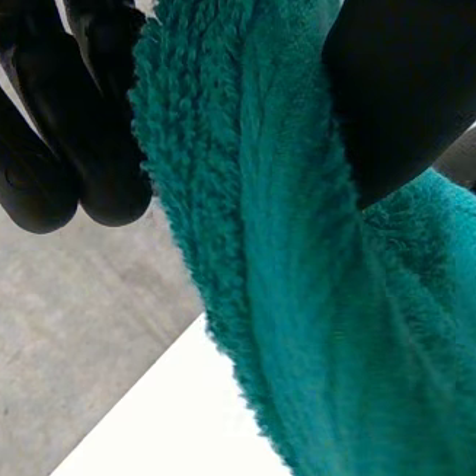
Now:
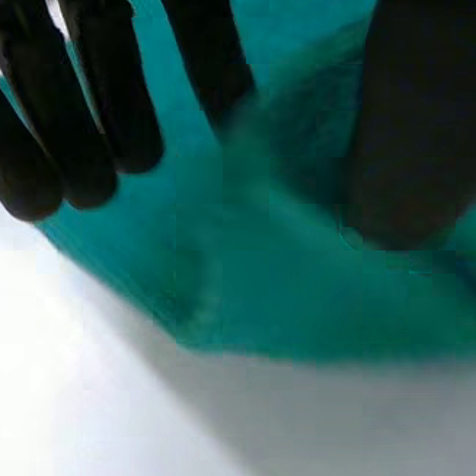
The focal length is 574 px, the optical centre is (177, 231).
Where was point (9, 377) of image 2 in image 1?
out of view
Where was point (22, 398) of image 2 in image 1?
out of view
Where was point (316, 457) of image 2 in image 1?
out of view
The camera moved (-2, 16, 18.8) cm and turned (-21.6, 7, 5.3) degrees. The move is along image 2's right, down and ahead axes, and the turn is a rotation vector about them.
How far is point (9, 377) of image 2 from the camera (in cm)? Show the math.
In image 1: out of view, so can't triangulate
Depth ≈ 26.6 cm
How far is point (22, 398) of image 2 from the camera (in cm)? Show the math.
In image 1: out of view, so can't triangulate
Depth ≈ 24.9 cm
